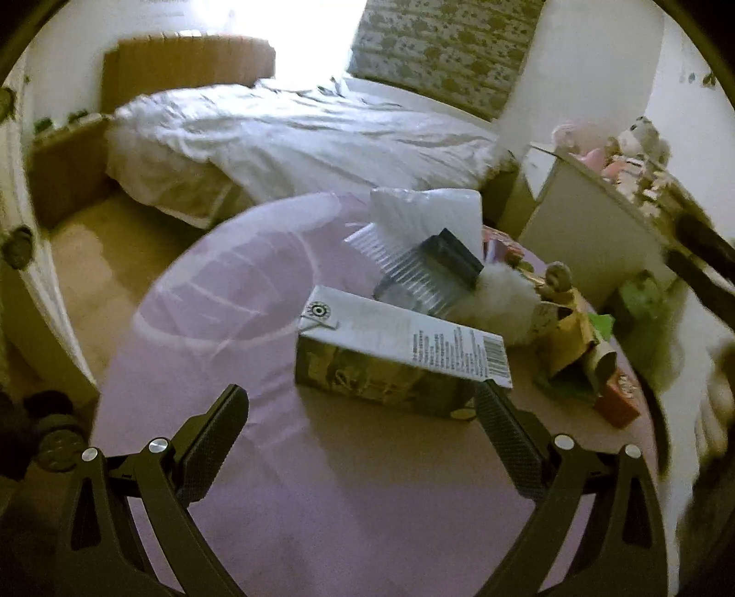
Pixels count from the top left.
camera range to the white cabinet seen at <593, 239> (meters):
0.606
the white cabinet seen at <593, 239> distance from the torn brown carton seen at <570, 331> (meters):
0.692
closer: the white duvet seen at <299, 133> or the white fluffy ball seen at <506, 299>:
white fluffy ball
